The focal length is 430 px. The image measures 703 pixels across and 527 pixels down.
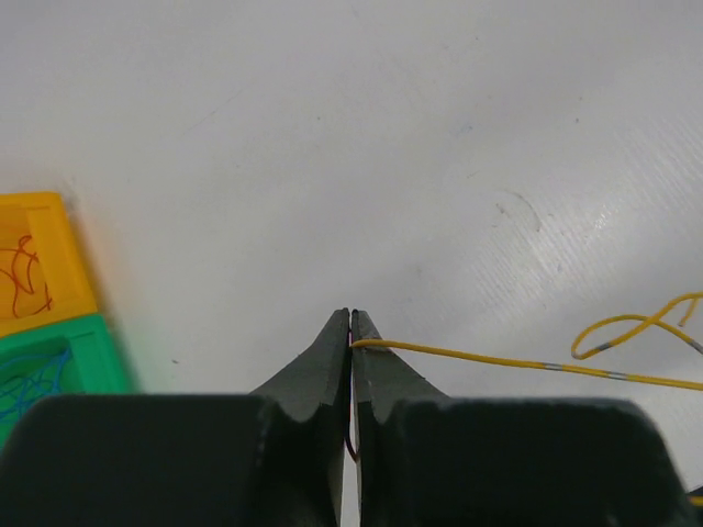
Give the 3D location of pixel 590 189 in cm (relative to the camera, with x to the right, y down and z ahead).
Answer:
(17.3, -5.9, 31.3)

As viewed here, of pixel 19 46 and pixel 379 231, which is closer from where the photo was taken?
pixel 379 231

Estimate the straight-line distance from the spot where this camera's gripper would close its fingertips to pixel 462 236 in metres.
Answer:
0.207

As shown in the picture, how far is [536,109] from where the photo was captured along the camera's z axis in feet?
1.064

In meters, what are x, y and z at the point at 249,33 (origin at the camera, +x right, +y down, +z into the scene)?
(-0.094, -0.212, 0.383)

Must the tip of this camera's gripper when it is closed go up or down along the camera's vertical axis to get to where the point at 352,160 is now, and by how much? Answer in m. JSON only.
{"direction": "up", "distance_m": 0.108}

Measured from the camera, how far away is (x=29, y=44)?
0.442 m

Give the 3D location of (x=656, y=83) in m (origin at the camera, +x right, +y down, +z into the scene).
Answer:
(0.217, -0.134, 0.306)

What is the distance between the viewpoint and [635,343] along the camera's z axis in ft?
0.991

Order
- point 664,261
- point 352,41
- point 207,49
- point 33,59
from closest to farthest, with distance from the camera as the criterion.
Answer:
point 664,261
point 352,41
point 207,49
point 33,59

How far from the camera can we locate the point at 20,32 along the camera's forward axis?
44.5 centimetres

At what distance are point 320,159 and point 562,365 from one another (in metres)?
0.248

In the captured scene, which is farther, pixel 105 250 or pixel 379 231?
pixel 105 250

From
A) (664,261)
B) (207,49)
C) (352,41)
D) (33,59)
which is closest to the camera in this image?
(664,261)

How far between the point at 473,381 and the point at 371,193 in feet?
0.549

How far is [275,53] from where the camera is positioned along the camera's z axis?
1.235 ft

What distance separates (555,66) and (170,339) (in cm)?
39.1

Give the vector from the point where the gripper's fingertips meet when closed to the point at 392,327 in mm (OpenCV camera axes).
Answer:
(32, 28, 193)

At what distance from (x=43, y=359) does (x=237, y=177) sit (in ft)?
0.800

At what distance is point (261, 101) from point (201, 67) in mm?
72

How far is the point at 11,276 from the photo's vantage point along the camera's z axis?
41.9cm

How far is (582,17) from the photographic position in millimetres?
319

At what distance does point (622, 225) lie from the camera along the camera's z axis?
1.008ft

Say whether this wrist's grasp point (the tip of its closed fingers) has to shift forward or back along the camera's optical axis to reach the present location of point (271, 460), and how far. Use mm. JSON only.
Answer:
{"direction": "back", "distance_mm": 114}

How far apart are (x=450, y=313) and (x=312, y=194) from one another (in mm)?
149

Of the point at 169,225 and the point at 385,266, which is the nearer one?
the point at 385,266

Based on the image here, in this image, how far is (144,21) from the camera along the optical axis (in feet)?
1.346
